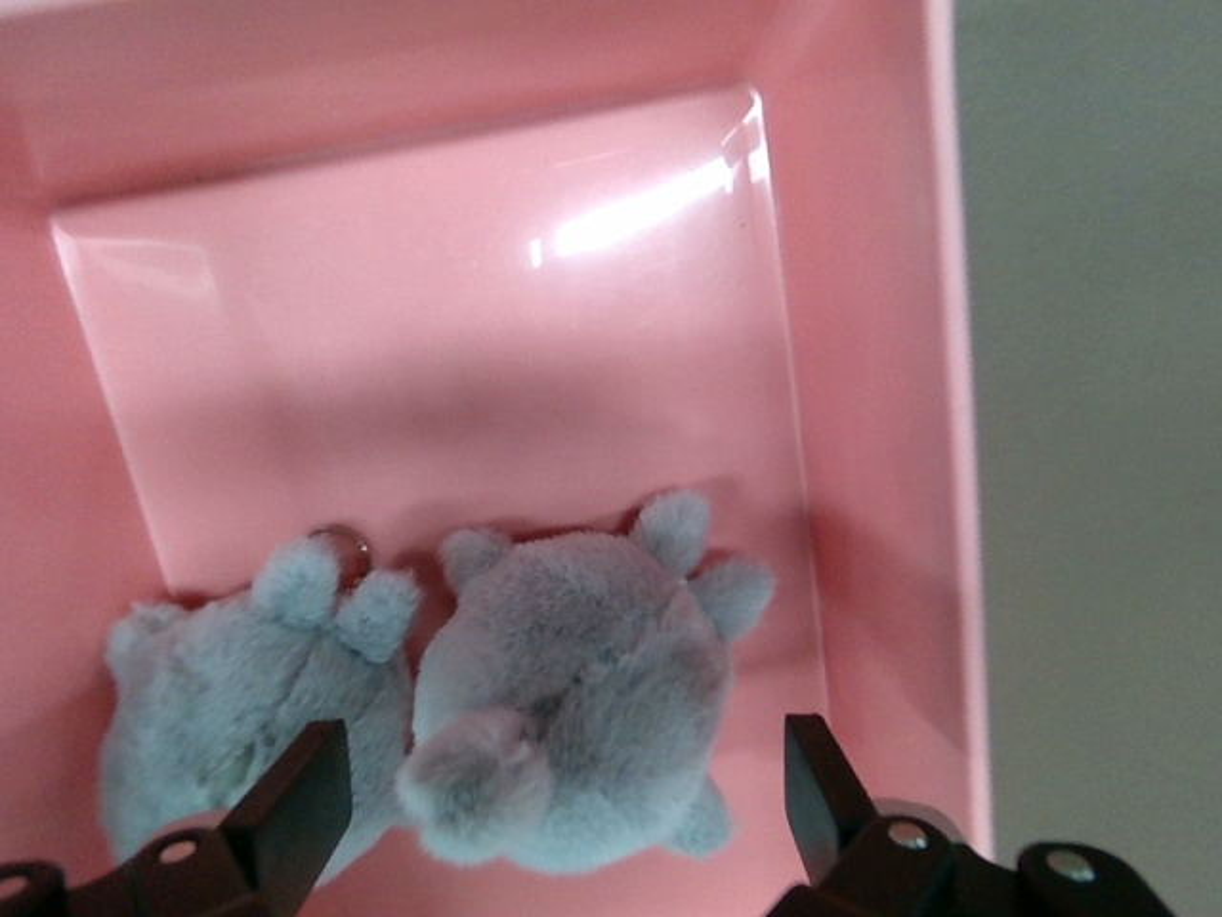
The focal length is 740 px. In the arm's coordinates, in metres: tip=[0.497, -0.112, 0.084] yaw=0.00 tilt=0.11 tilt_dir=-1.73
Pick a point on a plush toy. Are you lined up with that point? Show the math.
Plush toy: pixel (575, 677)
Going straight down, the gripper lands at: (575, 661)
Error right in the image ≈ 0.000 m
Error up in the image ≈ -0.004 m
Image right, in the arm's axes = (cos(yaw), sin(yaw)) = (cos(0.00), sin(0.00)) = (1.000, 0.000)
Image up, in the arm's axes = (-sin(yaw), cos(yaw)) = (0.000, 1.000)
Move = error right × image right + error up × image up = 0.000 × (1.000, 0.000) + (-0.004) × (0.000, 1.000) = (0.000, -0.004) m
Target = tip + move = (0.497, -0.112) + (0.000, -0.004) = (0.497, -0.116) m
Length of the move = √(0.000² + (-0.004)²) = 0.004 m
Lined up (within 0.02 m)? 0.004 < 0.02, so yes
